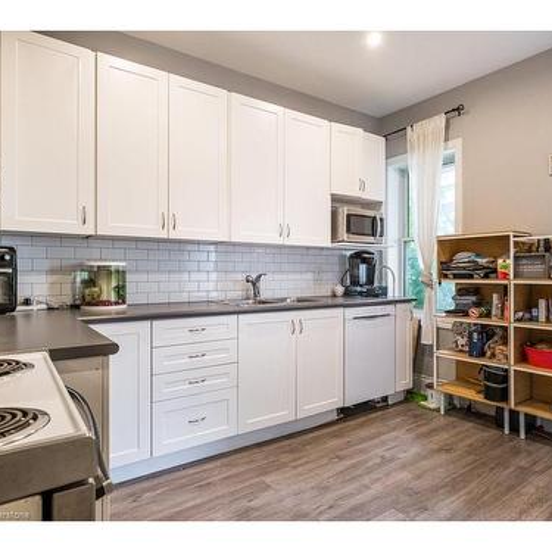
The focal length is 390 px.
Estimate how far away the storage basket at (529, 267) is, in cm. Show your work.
Edges: (513, 264), (549, 264)
Physical span ≈ 24.2 cm
Span in the image = 549 − 513 = 36 px
Depth = focal length × physical span / span in the image = 390 × 24.2 / 36 = 262.2 cm
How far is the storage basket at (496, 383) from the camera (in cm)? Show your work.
Edges: (494, 366), (494, 402)
Physical span ≈ 25.1 cm
Span in the image = 402 − 366 = 36 px
Depth = focal length × physical span / span in the image = 390 × 25.1 / 36 = 271.9 cm
